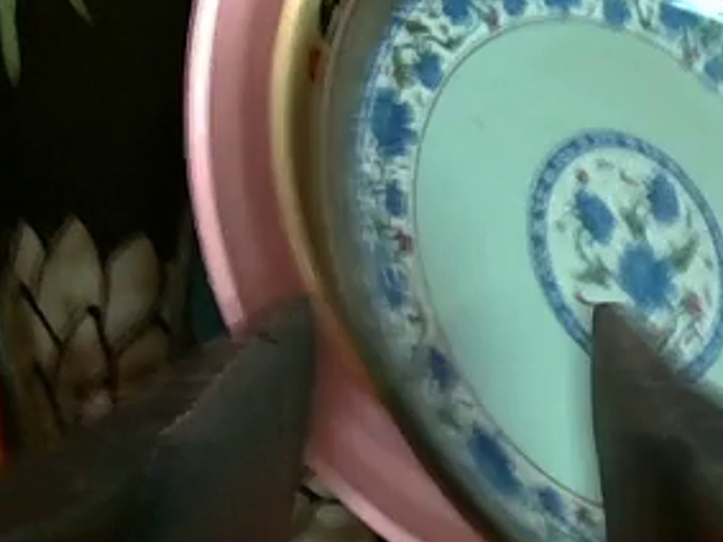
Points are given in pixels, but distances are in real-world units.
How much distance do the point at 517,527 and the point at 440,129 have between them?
71 millimetres

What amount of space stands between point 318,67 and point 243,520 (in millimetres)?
96

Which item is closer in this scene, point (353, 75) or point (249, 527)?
point (249, 527)

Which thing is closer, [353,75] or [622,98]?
[353,75]

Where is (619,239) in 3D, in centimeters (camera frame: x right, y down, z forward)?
(5.4, -0.7, 20.5)

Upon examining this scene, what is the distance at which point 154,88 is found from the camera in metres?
0.21

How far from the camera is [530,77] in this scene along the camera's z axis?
19.4 cm

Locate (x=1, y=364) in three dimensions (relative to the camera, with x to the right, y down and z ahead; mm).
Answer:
(-63, 16, 188)

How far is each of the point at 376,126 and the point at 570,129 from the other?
0.157 ft

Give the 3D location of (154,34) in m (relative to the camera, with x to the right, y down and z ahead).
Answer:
(-0.041, -0.048, 0.206)

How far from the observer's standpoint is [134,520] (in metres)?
0.07

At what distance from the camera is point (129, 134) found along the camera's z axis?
203 millimetres

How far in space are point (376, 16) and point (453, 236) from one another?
42 millimetres

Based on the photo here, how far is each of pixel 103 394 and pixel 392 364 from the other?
6.6 centimetres

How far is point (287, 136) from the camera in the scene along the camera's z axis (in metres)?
0.17

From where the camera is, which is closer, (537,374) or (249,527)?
(249,527)

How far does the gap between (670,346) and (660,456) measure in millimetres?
127

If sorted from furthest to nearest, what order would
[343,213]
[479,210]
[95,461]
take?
1. [479,210]
2. [343,213]
3. [95,461]

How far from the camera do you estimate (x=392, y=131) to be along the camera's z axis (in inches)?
6.93

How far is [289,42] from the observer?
0.17 m

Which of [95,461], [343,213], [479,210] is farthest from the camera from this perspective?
[479,210]

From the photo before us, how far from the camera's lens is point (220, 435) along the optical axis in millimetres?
99

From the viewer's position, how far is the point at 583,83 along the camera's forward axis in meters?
0.20
